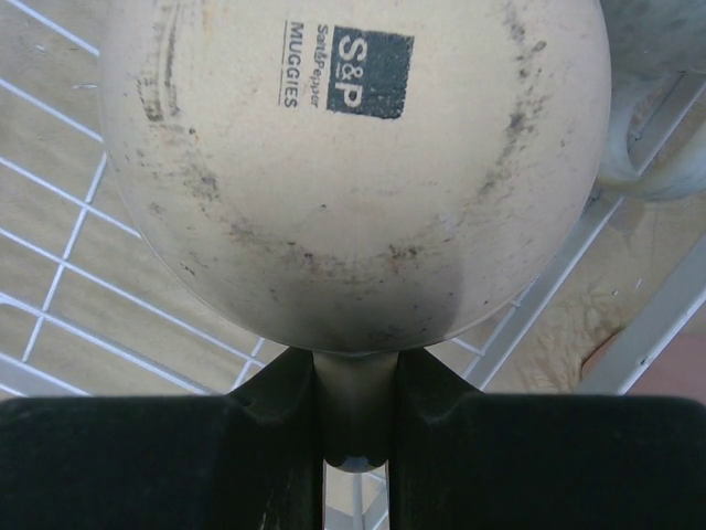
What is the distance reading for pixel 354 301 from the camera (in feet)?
0.232

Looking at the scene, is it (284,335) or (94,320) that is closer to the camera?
(284,335)

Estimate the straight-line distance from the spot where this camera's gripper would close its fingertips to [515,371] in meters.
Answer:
0.135

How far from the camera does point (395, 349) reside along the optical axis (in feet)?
0.264

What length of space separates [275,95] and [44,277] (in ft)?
0.716

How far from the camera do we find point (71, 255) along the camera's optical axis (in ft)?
0.699

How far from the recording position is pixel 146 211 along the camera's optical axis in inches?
2.73

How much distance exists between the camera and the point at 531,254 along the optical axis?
0.073 meters

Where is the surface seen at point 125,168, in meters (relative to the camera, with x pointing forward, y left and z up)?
(0.068, 0.037, 0.016)

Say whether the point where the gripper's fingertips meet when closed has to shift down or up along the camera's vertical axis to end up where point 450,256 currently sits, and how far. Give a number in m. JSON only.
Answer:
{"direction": "up", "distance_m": 0.018}

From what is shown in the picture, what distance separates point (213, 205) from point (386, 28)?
0.113 feet

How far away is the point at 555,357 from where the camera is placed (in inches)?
9.50

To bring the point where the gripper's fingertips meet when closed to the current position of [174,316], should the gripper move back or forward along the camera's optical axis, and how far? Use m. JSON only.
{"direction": "forward", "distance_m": 0.074}

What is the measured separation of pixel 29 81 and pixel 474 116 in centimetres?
21.5

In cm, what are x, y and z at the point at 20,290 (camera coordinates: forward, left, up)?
(21.8, 17.3, -1.0)

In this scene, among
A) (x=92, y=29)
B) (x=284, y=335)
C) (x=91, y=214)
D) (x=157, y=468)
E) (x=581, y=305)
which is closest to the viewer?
(x=157, y=468)

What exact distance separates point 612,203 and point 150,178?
0.723ft

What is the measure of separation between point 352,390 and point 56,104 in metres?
0.198

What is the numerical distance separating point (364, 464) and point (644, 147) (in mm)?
205

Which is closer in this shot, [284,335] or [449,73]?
[449,73]

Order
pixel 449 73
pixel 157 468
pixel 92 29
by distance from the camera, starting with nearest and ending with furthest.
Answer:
pixel 157 468
pixel 449 73
pixel 92 29

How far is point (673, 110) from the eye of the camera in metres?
0.204

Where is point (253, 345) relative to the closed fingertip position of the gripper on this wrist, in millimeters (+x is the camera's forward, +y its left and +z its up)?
(80, 56, -24)

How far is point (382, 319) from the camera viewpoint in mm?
74

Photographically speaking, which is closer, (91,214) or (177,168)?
(177,168)

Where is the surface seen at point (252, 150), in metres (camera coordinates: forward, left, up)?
(0.060, 0.015, 0.017)

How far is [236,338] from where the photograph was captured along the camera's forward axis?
0.229m
